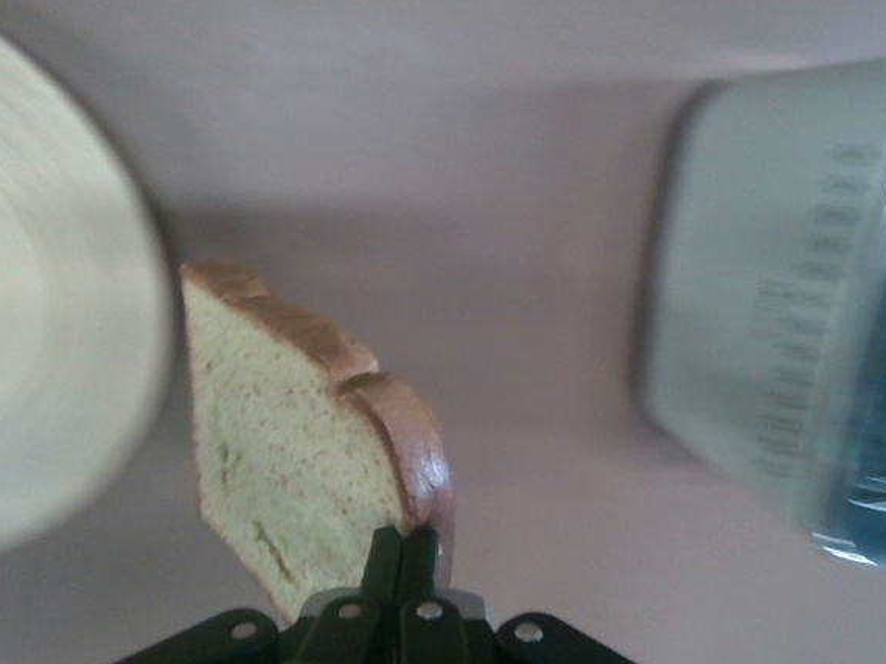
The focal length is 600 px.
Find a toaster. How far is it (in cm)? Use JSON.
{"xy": [795, 361], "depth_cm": 28.5}
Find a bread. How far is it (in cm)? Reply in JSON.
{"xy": [282, 447], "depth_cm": 18.2}
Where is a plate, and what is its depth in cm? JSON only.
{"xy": [25, 377], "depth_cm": 32.0}
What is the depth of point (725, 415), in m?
0.34
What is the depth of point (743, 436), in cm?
32.2
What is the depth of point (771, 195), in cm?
29.6
